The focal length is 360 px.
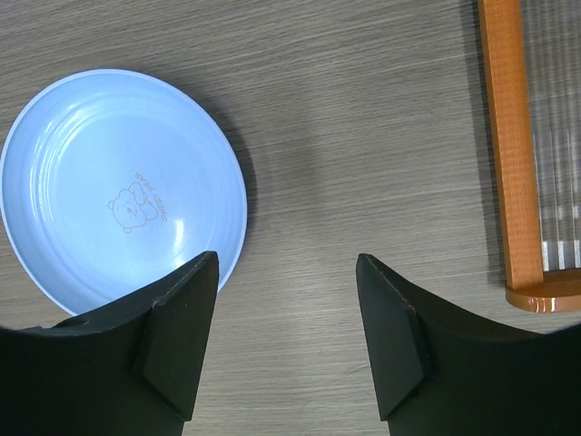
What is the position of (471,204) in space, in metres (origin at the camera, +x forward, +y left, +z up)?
(0.252, -0.128, 0.009)

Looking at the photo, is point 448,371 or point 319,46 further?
point 319,46

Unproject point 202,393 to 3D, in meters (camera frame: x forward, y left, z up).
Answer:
(0.313, 0.079, -0.156)

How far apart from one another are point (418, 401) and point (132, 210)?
10.36 inches

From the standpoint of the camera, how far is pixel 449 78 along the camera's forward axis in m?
0.24

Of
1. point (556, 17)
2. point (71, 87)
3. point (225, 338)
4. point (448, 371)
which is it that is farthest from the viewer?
point (225, 338)

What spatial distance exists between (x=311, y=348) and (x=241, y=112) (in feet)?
0.64

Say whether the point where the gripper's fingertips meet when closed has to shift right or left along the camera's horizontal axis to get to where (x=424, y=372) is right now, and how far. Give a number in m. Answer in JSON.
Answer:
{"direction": "right", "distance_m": 0.031}

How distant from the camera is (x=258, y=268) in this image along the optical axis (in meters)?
0.28

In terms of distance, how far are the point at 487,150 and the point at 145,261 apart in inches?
10.73

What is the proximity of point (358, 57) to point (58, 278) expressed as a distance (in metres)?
0.29

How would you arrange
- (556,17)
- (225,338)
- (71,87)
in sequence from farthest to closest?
(225,338) → (71,87) → (556,17)

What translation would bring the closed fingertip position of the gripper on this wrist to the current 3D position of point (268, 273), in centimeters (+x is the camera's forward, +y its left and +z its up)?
(13.4, 1.6, -2.7)

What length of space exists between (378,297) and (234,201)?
163 mm

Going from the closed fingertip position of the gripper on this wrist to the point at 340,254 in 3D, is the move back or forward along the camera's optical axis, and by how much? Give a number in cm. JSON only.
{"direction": "forward", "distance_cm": 12.3}

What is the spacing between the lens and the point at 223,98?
263 mm

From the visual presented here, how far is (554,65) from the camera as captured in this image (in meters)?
0.23

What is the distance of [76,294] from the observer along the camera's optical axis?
0.952ft

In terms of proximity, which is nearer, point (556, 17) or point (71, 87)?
point (556, 17)

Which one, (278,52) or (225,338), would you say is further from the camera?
(225,338)

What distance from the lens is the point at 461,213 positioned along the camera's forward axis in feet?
0.83

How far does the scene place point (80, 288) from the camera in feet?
0.96

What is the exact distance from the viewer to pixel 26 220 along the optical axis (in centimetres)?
28.3

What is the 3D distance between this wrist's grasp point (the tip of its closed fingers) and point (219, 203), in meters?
0.13

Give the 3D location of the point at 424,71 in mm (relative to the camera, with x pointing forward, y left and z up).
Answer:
(241, -91, 100)

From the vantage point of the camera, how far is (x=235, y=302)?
29.2cm

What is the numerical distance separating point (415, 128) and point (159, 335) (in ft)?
0.73
